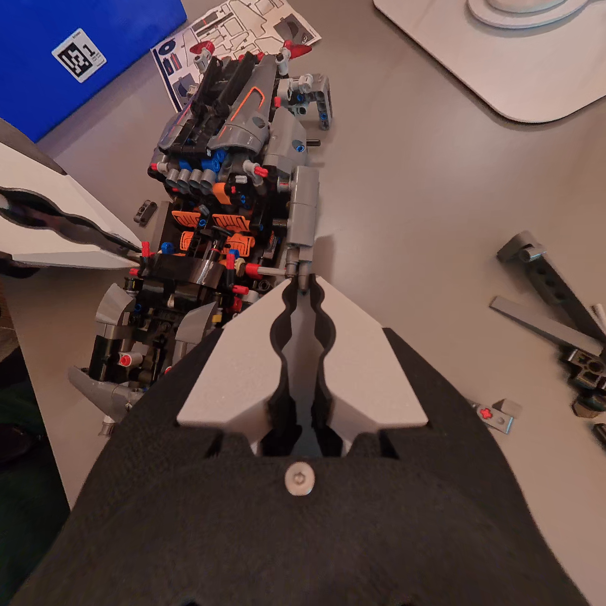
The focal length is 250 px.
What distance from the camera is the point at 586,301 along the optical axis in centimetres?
13.9

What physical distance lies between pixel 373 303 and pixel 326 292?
6.0 centimetres

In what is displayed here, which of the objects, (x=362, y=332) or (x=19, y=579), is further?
(x=19, y=579)

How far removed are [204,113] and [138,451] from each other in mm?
182

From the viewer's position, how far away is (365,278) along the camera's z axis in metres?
0.17

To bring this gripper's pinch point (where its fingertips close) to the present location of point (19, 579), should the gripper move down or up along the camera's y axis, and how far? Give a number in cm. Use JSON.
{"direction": "down", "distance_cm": 16.8}

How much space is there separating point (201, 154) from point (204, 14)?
1.009 ft

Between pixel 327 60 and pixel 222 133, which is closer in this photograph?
pixel 222 133

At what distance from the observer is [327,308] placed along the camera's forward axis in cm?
10.5

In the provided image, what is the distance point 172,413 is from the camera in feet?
0.21

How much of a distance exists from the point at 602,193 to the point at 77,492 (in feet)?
1.26

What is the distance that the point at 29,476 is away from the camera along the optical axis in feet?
0.57

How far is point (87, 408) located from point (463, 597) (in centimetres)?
23.8

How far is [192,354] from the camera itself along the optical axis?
8.3 centimetres

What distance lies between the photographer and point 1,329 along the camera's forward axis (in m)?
0.89

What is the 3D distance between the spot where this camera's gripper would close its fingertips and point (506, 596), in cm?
13.2

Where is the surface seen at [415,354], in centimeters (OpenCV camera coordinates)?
(3.7, 1.7, 8.4)

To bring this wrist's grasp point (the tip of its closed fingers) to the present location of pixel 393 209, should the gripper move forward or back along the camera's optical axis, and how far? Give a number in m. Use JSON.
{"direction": "forward", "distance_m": 0.028}

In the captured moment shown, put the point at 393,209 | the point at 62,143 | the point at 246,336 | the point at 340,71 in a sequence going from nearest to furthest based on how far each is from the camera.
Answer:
the point at 246,336, the point at 393,209, the point at 340,71, the point at 62,143

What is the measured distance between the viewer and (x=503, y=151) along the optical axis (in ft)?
0.57

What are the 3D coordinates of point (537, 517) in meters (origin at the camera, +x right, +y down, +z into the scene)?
(0.110, 0.100, 0.119)

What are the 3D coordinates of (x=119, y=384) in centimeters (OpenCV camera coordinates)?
(-10.3, 4.6, 14.3)

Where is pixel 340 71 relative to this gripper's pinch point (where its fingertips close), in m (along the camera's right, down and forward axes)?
(0.033, -0.195, 0.078)

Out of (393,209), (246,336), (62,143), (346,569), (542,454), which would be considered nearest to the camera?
(346,569)

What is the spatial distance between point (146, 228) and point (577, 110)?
1.085ft

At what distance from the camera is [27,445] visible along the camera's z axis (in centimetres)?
18.4

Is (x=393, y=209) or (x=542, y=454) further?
(x=393, y=209)
